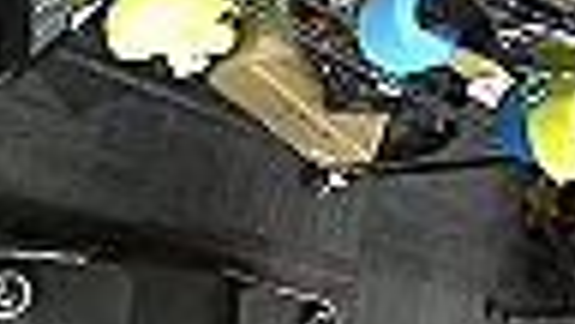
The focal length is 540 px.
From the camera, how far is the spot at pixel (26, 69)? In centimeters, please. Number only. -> 75.2
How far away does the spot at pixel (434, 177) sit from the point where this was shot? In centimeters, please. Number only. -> 163.9
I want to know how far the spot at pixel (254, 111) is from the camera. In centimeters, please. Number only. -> 99.6
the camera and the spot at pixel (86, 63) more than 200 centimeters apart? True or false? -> False.
